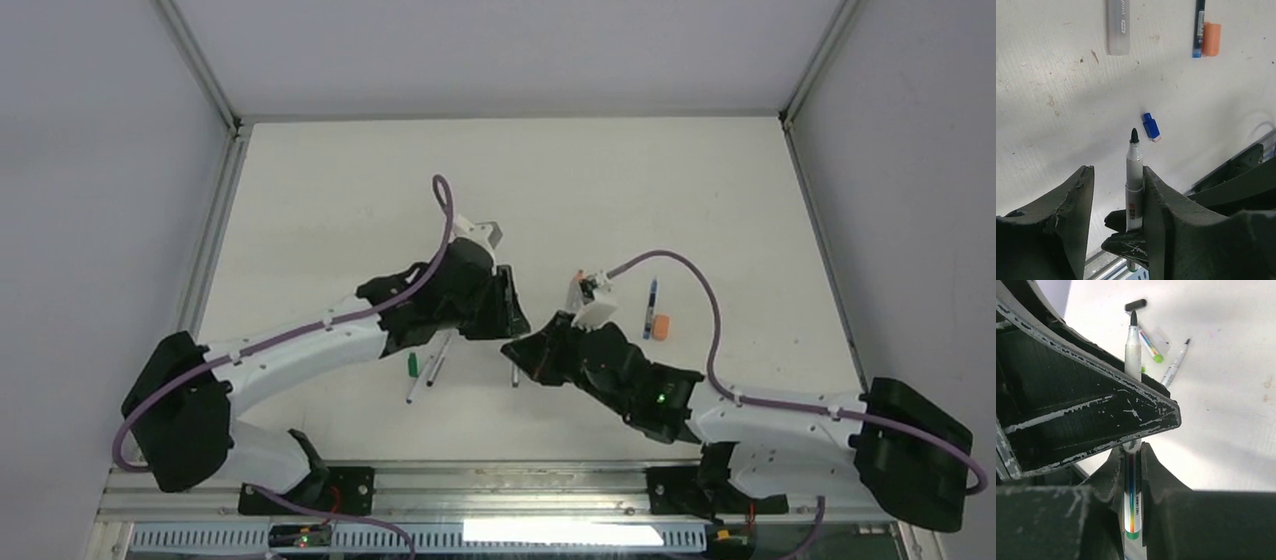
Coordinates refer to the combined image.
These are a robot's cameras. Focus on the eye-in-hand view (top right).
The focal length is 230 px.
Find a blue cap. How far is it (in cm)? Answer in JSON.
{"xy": [1151, 126], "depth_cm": 29.2}
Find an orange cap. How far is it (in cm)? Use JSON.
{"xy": [1211, 39], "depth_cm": 30.6}
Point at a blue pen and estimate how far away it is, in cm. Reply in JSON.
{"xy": [1200, 26], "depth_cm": 30.1}
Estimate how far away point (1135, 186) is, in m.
0.125
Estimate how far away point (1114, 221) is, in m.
0.152
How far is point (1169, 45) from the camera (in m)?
0.291
